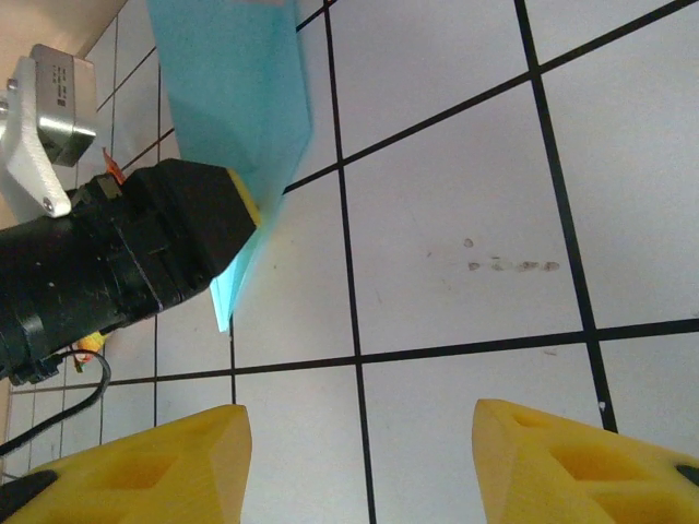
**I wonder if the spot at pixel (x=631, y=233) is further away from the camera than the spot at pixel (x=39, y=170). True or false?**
False.

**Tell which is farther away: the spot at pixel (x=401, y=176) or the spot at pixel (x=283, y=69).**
The spot at pixel (x=283, y=69).

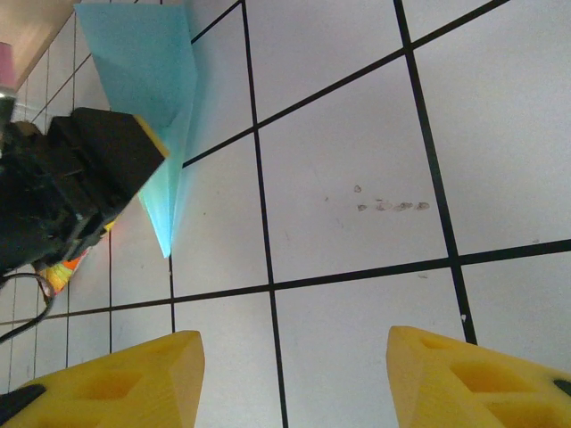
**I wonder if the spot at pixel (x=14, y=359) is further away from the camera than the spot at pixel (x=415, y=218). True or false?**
True.

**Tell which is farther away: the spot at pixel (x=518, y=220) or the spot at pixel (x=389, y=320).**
The spot at pixel (x=389, y=320).

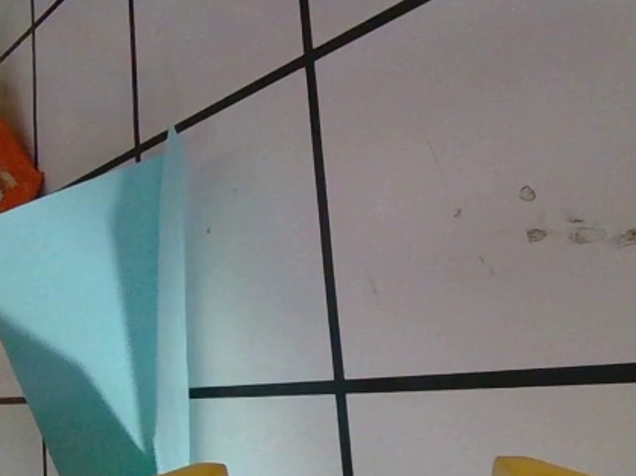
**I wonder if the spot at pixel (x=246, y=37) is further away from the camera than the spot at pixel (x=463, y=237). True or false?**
True.

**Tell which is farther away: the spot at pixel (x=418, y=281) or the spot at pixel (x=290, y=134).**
The spot at pixel (x=290, y=134).

